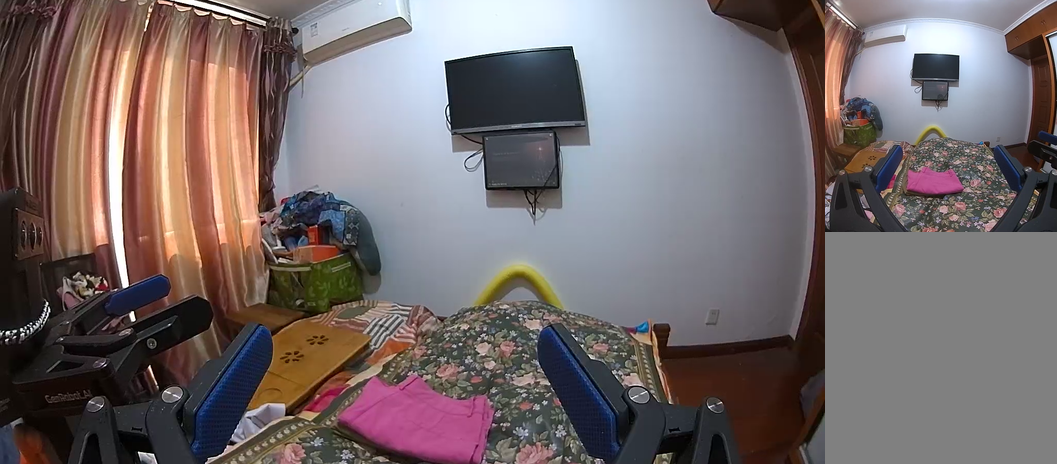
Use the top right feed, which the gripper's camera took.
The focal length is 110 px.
Estimate the smaller screen at (935, 90)'s real width, not how big it looks in the image.
[a] 25 centimeters
[b] 39 centimeters
b
Range to the smaller screen at (935, 90)?
[a] 320 centimeters
[b] 163 centimeters
b
